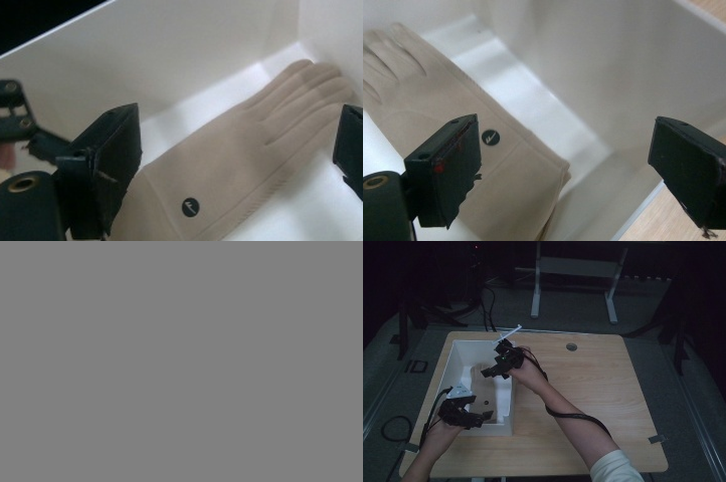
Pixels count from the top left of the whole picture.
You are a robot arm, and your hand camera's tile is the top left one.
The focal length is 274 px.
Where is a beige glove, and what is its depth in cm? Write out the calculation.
Pixel: (246, 141)
Opposite edges: (200, 128), (259, 206)
Span in the image = √((259 - 200)² + (206 - 128)²) = 98 px
Real span ≈ 8.2 cm
Depth = focal length · real span / span in the image = 274 · 8.2 / 98 = 22.9 cm
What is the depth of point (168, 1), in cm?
20.6
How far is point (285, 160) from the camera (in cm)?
20.7
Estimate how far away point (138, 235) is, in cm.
22.3
